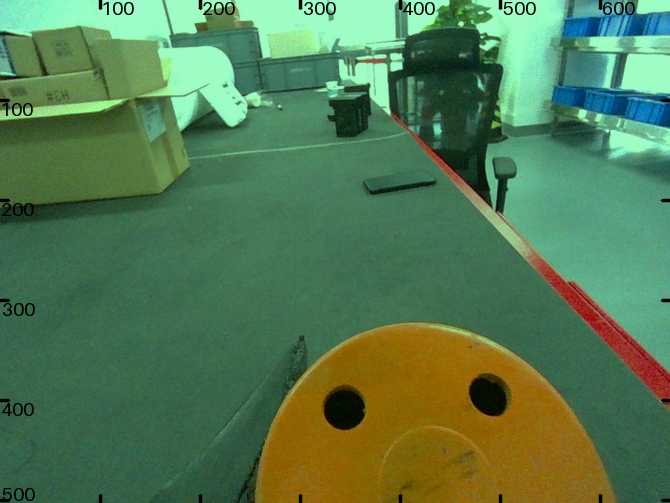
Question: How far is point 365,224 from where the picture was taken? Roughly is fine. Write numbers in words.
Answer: thirty-four inches

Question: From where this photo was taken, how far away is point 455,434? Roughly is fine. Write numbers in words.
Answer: three inches

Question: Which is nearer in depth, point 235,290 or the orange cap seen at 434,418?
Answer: the orange cap seen at 434,418

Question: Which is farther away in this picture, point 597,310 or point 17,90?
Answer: point 17,90

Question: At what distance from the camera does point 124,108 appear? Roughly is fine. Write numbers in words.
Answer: forty-one inches

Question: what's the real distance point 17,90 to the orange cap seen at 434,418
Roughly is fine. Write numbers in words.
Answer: fifty-three inches

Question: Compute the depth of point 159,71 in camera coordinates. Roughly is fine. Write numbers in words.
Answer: forty-six inches

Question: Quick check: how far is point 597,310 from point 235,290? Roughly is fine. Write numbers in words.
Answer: twenty-one inches

